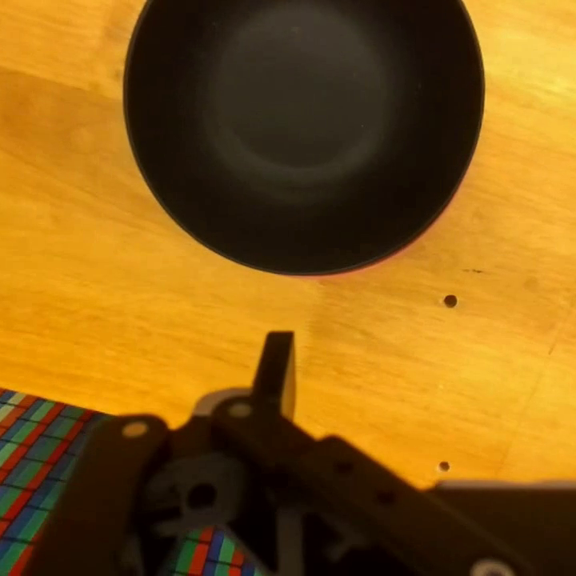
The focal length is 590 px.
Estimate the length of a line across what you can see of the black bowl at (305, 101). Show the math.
True size ~ 17.5 cm
Opposite edges: (130, 137), (477, 137)
Size in the image = 477 - 130 = 347 px
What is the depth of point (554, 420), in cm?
42.6
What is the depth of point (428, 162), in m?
0.33
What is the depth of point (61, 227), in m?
0.39
